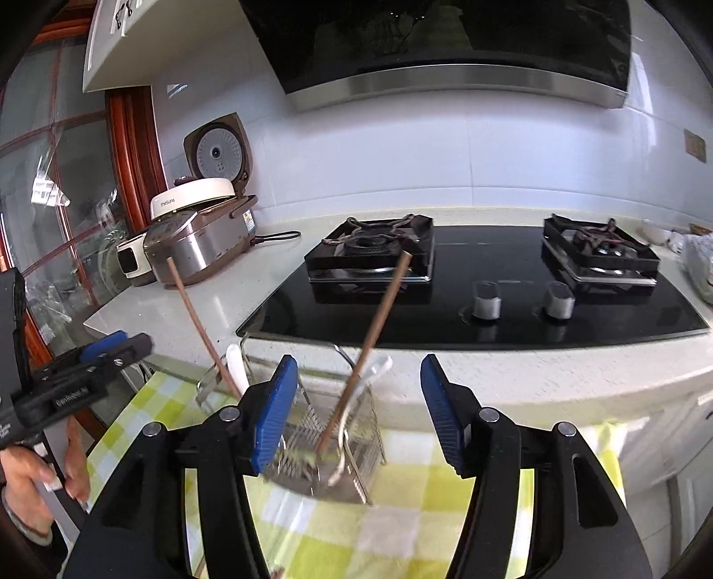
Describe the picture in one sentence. Black grippers with blue pads are in a kitchen, near a wire basket holding wooden sticks on a checked cloth, with a black gas hob and a cooker on the counter behind.
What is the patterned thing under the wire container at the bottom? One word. Tablecloth
does the point near (236, 365) sit closer to the lens than the black gas hob near (446, 294) does Yes
If I'm looking through this camera, how far away is point (177, 321) (cm)? Roughly is fine. Digits only. 46
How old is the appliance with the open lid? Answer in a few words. Can't tell from the photo.
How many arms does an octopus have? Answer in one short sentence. An octopus has eight arms.
Estimate the distance from the camera to the green-and-white checked cloth near (401, 521). I need it in cm. Roughly is fine. Digits only. 21
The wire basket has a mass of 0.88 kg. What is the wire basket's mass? The wire basket's mass is 0.88 kg.
